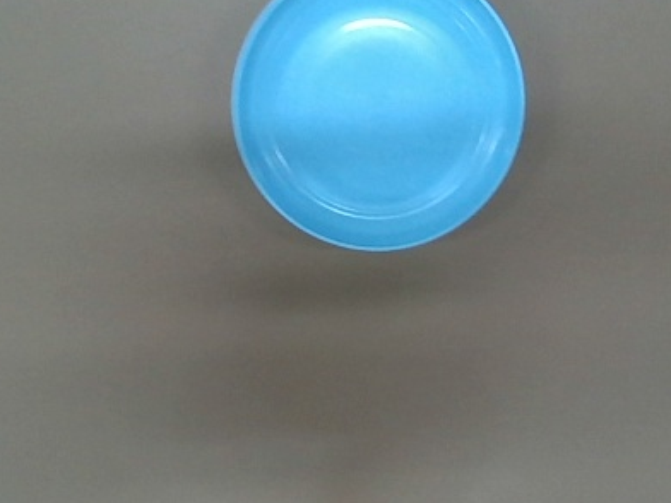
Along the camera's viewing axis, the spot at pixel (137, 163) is 49.1 cm out.
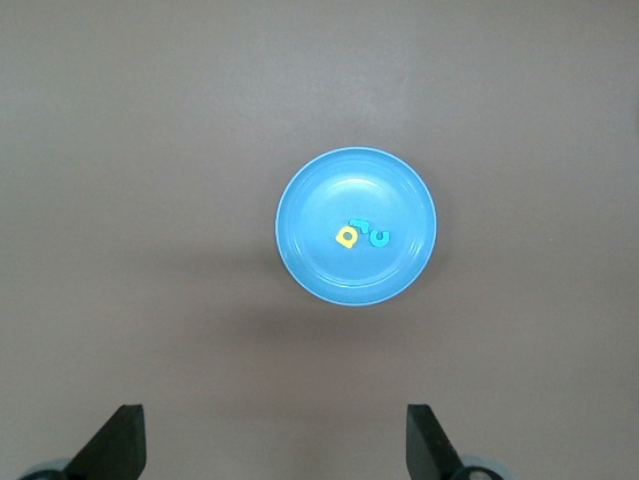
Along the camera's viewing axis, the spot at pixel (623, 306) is 59.0 cm out.
